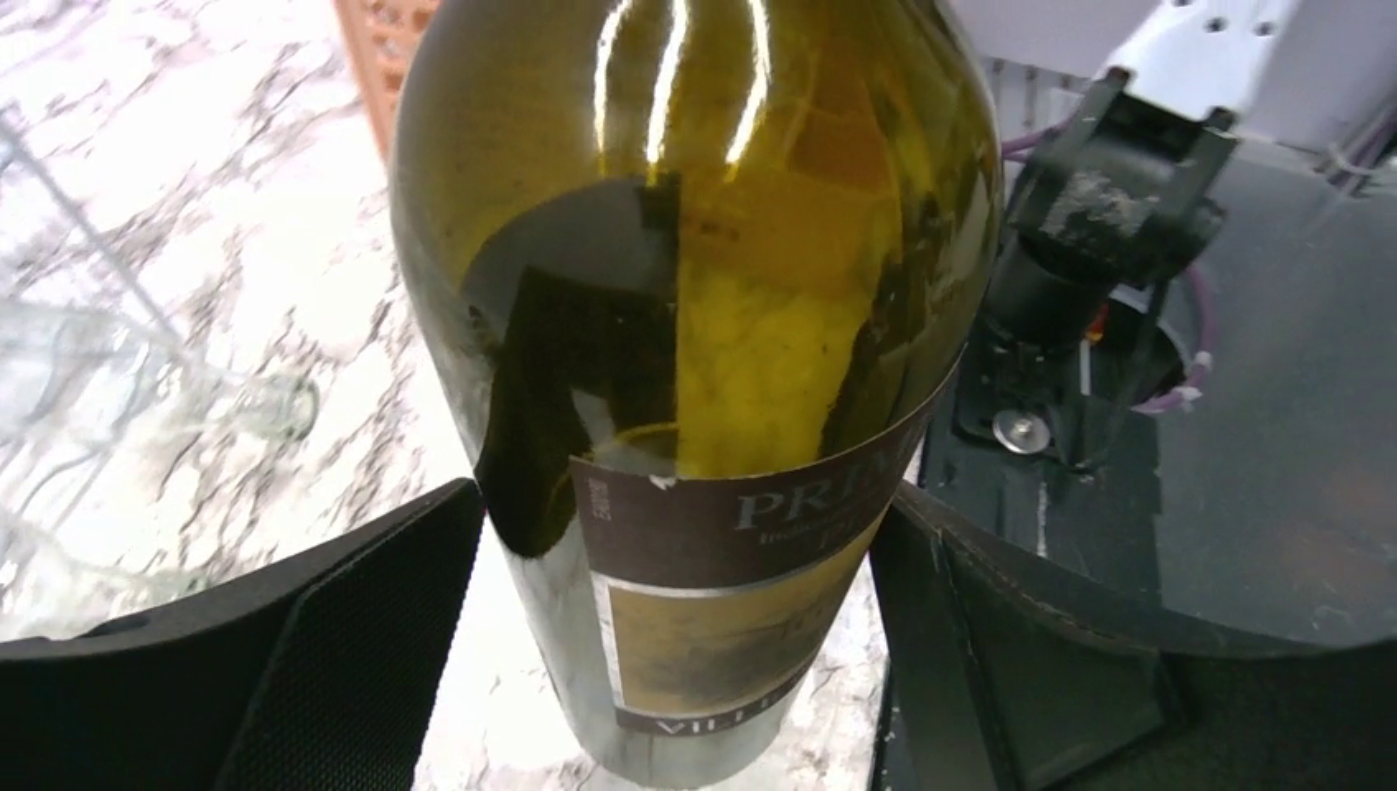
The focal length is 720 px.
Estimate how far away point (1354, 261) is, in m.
0.51
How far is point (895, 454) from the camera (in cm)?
9.4
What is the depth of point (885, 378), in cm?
8.2
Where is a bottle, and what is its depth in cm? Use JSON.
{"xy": [696, 188], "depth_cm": 6.9}
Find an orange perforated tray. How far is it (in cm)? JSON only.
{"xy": [381, 61], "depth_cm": 40.4}
